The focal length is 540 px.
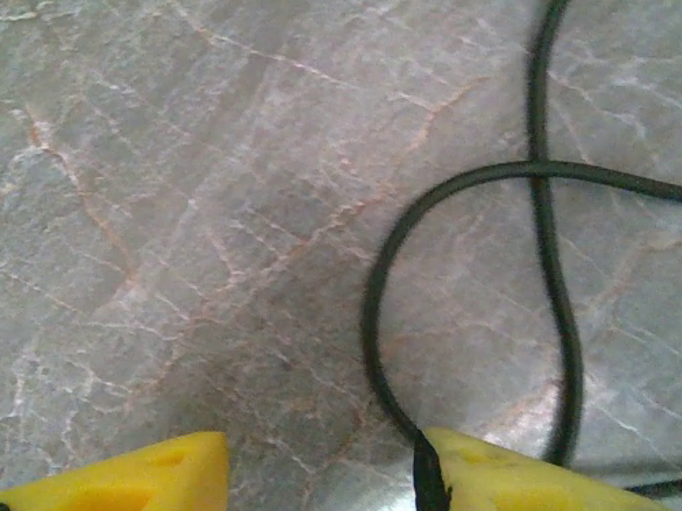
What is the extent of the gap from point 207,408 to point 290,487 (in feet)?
0.080

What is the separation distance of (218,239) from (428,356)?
0.050 m

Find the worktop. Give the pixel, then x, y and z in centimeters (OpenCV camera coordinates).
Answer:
(83, 205), at (-5.2, -1.0, 10.6)

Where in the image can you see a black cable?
(376, 299)

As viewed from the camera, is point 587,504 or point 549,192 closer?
point 587,504

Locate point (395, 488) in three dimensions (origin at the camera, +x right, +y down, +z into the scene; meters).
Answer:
(0.011, 0.050, 0.114)

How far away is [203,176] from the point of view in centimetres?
10.7

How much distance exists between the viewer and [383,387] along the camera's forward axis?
111 millimetres

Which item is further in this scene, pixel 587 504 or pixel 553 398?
pixel 553 398

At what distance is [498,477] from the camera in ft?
0.239

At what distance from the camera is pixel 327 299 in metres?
0.111

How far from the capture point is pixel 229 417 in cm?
11.0

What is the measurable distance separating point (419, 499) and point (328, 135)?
2.76 inches

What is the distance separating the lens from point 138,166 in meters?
0.106

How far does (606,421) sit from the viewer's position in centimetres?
11.7

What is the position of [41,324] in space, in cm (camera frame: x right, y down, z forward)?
(-6.2, 1.4, 10.6)

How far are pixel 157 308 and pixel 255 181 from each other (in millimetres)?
33

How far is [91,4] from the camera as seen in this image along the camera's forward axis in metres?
0.104
